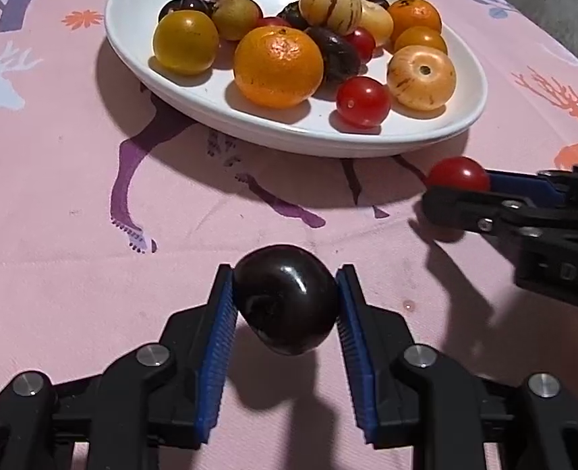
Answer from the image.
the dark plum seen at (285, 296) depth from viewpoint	4.3 inches.
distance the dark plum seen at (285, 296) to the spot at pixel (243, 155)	4.4 inches.
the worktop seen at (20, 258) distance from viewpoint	5.6 inches.
